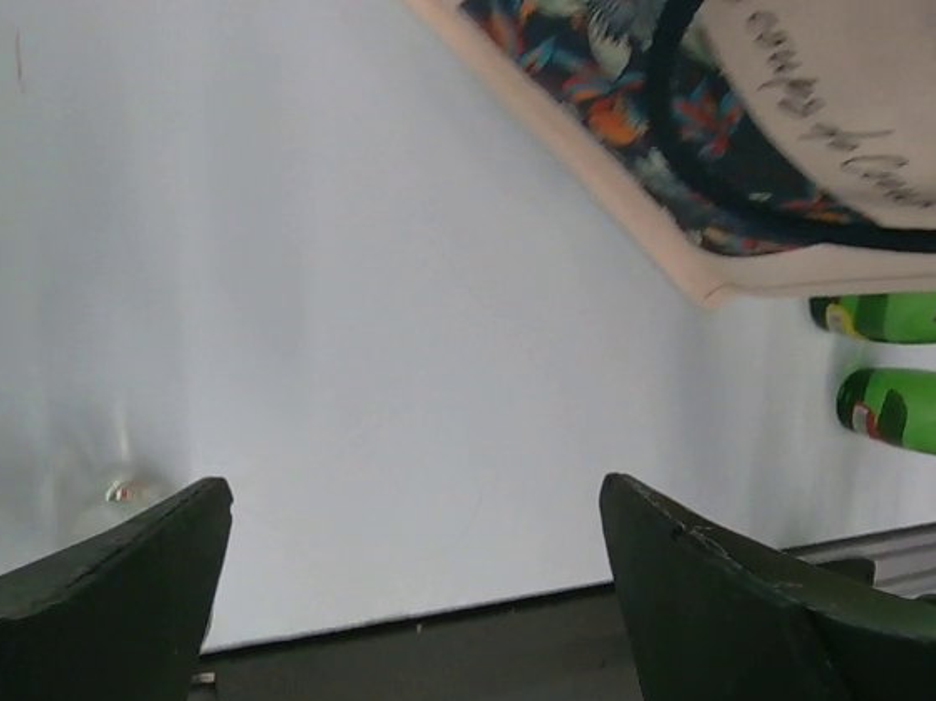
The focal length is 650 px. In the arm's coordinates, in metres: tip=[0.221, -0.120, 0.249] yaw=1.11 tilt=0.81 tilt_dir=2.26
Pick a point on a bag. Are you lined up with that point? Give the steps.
Bag: at (616, 126)
Where the gripper would land, going straight down: (249, 376)
Error right in the image: about 0.190 m
Error up in the image: about 0.136 m
Image right, in the arm's axes = (cos(yaw), sin(yaw)) = (cos(1.11), sin(1.11)) = (0.445, 0.896)
Image up, in the arm's axes = (-sin(yaw), cos(yaw)) = (-0.896, 0.445)
Move = error right * image right + error up * image up = 0.190 * (0.445, 0.896) + 0.136 * (-0.896, 0.445) = (-0.037, 0.231) m
Goal = tip + move = (0.221, -0.120) + (-0.037, 0.231) = (0.184, 0.111) m
Length of the move = sqrt((-0.037)^2 + 0.231^2) = 0.234 m
Lined up (within 0.02 m)? 0.234 >= 0.02, so no
